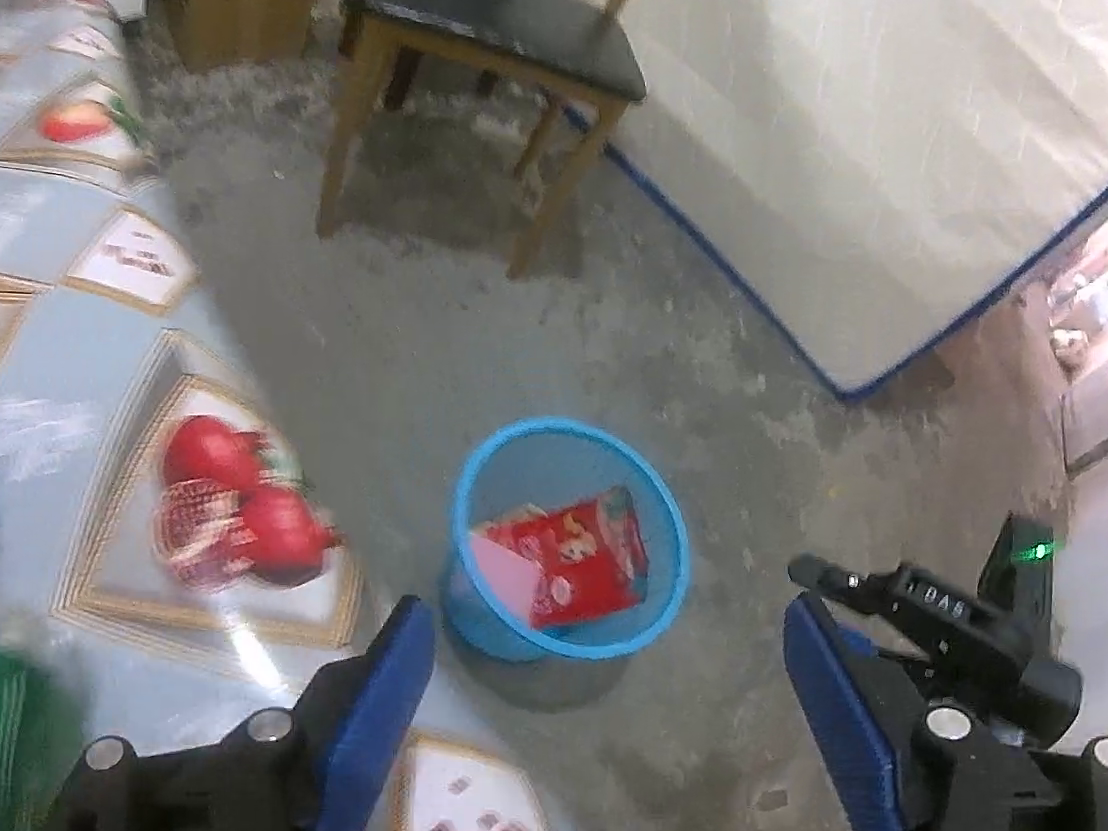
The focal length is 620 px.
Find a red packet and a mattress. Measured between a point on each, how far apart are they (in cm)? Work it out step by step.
Red packet: pixel (588, 547), depth ≈ 72.2 cm
Mattress: pixel (927, 32), depth ≈ 88.7 cm
Offset across the image ≈ 114.6 cm
Depth offset = 88.7 - 72.2 = 16.5 cm
Total distance = √(offset across the image² + depth offset²) = √(114.6² + 16.5²) = 115.8 cm
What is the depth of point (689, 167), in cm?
131.5
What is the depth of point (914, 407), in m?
1.556
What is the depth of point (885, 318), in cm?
121.2
